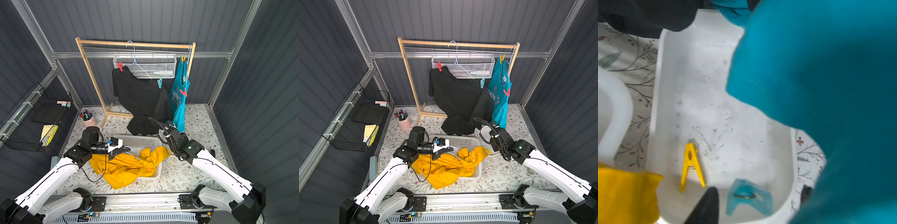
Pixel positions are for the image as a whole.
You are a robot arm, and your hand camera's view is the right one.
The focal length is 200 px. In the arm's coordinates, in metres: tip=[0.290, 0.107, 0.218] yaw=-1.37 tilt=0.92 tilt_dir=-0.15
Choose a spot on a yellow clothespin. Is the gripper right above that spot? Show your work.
Yellow clothespin: pixel (691, 168)
Where the gripper would land: (701, 180)
Error right in the image ~ -0.014 m
Error up in the image ~ 0.014 m
Image right, in the arm's axes = (cos(yaw), sin(yaw)) = (cos(-1.37), sin(-1.37)) = (0.199, -0.980)
Image up, in the arm's axes = (-sin(yaw), cos(yaw)) = (0.980, 0.199)
Move = error right * image right + error up * image up = -0.014 * (0.199, -0.980) + 0.014 * (0.980, 0.199) = (0.011, 0.017) m
Goal = tip + move = (0.290, 0.107) + (0.011, 0.017) = (0.301, 0.124) m
Length of the move = sqrt(0.011**2 + 0.017**2) = 0.02025 m
Lined up (within 0.02 m)? 0.02025 >= 0.02, so no
